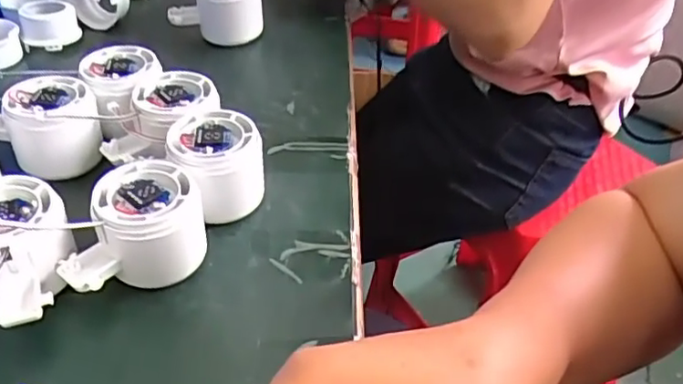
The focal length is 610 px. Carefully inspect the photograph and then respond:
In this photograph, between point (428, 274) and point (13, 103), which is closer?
point (13, 103)

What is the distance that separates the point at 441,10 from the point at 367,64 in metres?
1.723

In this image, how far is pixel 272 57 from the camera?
21.42 inches

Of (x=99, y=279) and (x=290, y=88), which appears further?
(x=290, y=88)

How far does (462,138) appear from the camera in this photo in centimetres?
78.6

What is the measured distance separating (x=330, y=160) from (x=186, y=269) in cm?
14.3

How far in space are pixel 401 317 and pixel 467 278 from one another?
0.369 m

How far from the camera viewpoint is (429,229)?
847 mm

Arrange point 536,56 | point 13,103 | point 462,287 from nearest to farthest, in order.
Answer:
point 13,103 < point 536,56 < point 462,287

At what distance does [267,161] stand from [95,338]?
172mm

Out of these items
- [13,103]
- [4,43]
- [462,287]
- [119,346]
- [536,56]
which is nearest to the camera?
[119,346]

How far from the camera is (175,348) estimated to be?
12.26 inches

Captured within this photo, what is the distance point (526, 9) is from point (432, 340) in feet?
1.410

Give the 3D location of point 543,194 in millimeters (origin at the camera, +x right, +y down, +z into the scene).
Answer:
(265, 5, 829)

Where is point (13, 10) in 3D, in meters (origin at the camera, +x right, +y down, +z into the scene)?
(-0.299, -0.165, 0.550)

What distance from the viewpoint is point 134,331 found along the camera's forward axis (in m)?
0.312

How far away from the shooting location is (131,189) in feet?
1.081

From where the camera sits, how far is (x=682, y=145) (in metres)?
1.679

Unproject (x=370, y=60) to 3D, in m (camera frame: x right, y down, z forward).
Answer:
(0.103, -0.478, 2.296)

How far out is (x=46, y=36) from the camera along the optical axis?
21.08 inches

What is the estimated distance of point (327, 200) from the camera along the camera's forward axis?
40.5 cm

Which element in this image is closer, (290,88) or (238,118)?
(238,118)

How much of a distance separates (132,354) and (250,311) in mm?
67
